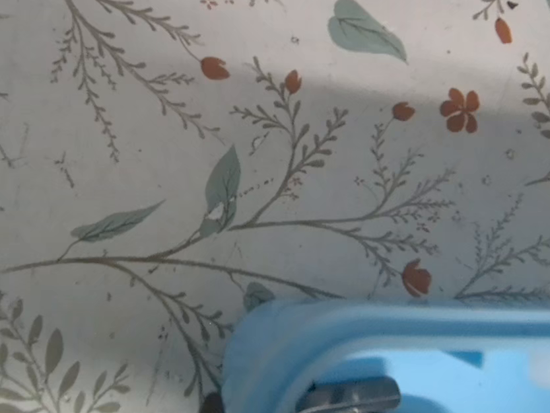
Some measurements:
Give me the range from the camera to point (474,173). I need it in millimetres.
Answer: 169 millimetres from the camera.
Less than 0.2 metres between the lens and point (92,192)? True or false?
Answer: true
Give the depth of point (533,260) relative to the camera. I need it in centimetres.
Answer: The camera is 17.3 centimetres from point (533,260).
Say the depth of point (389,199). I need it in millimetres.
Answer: Around 161 millimetres.
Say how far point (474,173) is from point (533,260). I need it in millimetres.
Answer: About 37 millimetres, straight-line.
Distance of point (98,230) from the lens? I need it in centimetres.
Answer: That's 13.6 centimetres.
